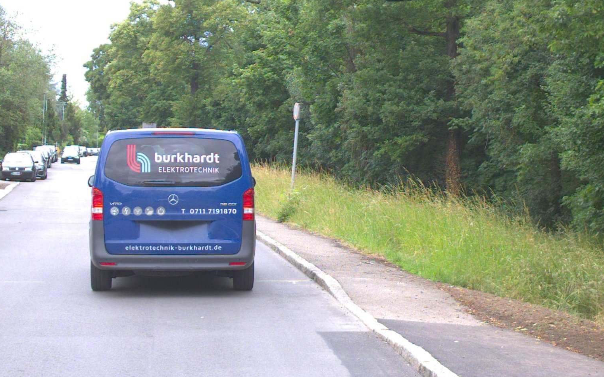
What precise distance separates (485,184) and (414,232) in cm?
2409

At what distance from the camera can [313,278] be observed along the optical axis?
17366 mm

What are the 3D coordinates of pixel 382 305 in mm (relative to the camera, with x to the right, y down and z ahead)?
(857, 1245, 14526)

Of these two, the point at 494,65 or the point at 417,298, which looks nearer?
the point at 417,298

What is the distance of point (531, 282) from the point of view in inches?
702

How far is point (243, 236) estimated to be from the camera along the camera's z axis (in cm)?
1441

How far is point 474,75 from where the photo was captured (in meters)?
41.5

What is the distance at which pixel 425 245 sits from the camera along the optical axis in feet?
71.3

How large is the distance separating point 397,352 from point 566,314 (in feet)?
15.5

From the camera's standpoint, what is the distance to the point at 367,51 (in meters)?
56.3

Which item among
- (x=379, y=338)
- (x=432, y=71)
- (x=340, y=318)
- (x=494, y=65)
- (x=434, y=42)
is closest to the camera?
(x=379, y=338)

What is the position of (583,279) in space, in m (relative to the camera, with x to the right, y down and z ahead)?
(3.84, 1.24, 18.68)

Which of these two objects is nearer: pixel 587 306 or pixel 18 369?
pixel 18 369

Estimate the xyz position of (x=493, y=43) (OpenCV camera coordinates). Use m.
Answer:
(5.55, -4.19, 39.69)

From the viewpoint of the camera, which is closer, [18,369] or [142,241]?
[18,369]

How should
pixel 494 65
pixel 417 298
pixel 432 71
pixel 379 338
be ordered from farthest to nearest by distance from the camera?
pixel 432 71, pixel 494 65, pixel 417 298, pixel 379 338

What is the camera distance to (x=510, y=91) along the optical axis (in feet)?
123

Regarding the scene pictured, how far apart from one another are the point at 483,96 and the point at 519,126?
2.88m

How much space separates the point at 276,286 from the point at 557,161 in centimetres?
2169

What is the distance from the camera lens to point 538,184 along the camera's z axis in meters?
42.5

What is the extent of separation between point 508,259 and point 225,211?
6.31 metres

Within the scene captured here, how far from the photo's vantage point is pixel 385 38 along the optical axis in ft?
161

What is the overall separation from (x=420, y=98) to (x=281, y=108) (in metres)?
23.8
